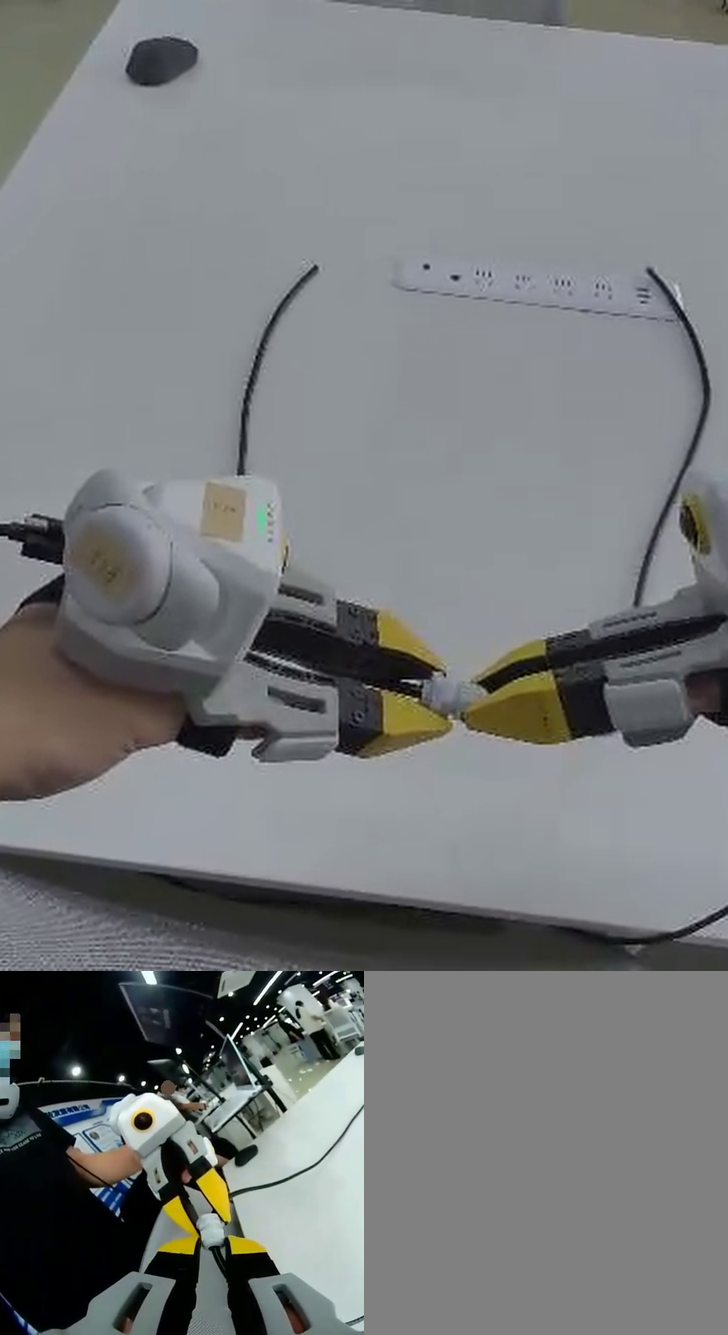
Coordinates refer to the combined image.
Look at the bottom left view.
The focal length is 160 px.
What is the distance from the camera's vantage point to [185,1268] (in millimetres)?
61

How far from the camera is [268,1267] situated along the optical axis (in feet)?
0.175

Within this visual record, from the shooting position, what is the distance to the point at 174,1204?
152 mm

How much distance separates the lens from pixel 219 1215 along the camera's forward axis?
13.8cm

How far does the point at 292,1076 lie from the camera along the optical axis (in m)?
2.803

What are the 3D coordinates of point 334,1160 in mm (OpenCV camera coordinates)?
(312, 13, 219)

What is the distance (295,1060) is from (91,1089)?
5.061 m

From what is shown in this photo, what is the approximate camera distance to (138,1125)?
0.550 feet

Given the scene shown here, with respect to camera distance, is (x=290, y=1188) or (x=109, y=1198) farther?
(x=109, y=1198)

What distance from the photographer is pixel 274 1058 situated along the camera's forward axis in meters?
3.895

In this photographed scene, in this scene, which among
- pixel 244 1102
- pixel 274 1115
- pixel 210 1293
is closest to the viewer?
pixel 210 1293

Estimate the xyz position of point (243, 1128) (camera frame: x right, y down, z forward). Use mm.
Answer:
(696, -291, 1741)

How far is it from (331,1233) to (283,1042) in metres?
5.655

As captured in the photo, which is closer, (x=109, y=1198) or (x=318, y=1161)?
(x=318, y=1161)

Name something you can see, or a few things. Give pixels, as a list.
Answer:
- white cable gland (211, 1231)
- white table (351, 1206)
- black cable (316, 1164)

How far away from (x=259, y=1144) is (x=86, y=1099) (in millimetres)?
2922

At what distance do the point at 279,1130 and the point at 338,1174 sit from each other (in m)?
0.322

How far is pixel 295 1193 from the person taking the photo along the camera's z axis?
0.868 ft
